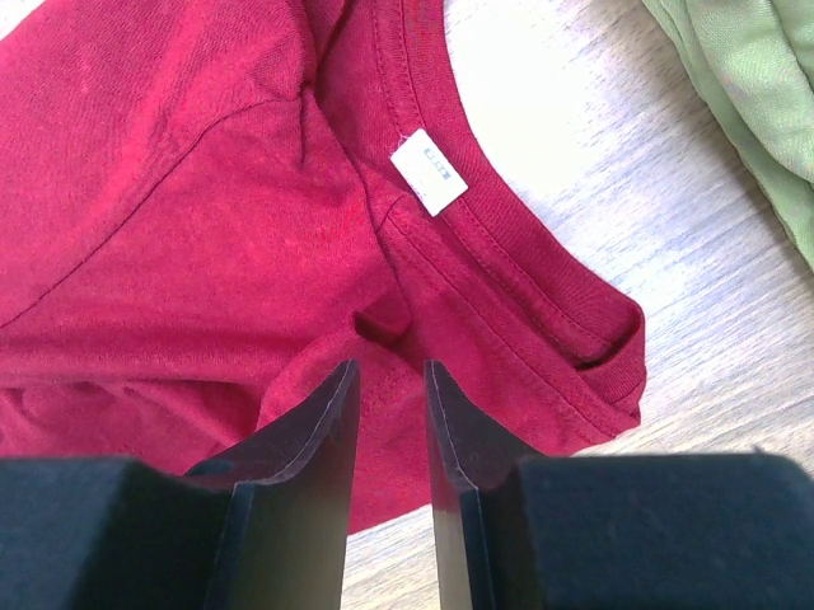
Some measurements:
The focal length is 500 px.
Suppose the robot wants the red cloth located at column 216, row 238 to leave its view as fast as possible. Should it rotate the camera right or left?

right

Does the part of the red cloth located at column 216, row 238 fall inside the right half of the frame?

no

